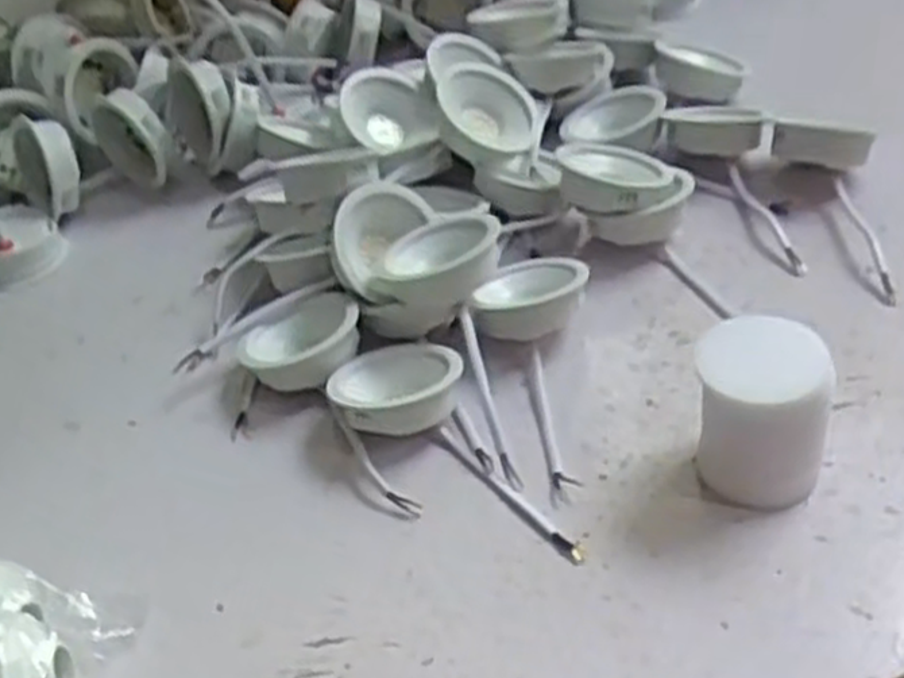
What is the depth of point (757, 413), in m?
0.467
